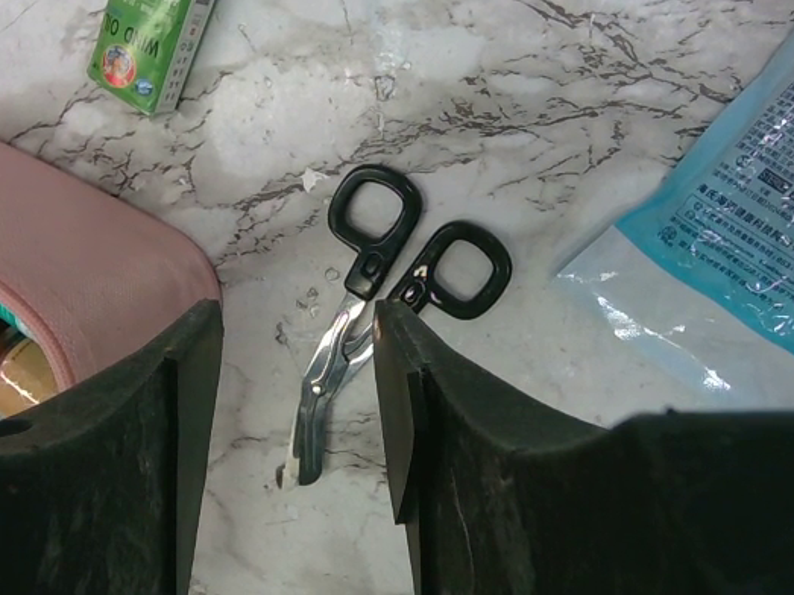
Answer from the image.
Q: Should the hand be moved left or right to match up with the teal plastic packet at x=697, y=278?
A: right
Q: Should the hand be moved left or right to match up with the scissors?
A: right
Q: What depth would a depth sensor at the camera report for the teal plastic packet at x=697, y=278 in meters?
A: 0.17
Q: How far in front of the tool tip does the scissors sit along the gripper's pointing direction, ignoring sideways offset in meters?
A: 0.03
